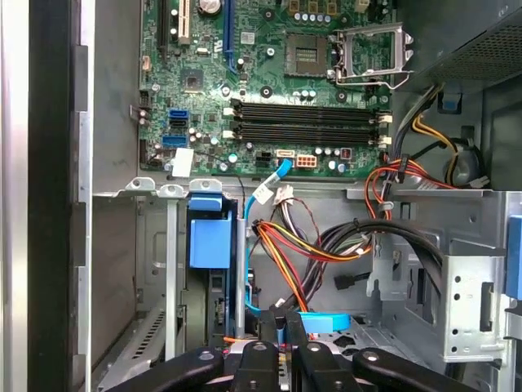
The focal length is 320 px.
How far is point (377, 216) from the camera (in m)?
0.316
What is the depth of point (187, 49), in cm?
30.6
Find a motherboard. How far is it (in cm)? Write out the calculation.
Position in the image: (241, 89)
Endpoints: (140, 85), (389, 89)
Size in the image = √((389 - 140)² + (89 - 85)²) = 249 px
Actual size ≈ 24.3 cm
Distance = focal length · actual size / size in the image = 320 · 24.3 / 249 = 31.2 cm
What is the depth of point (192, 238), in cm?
17.1
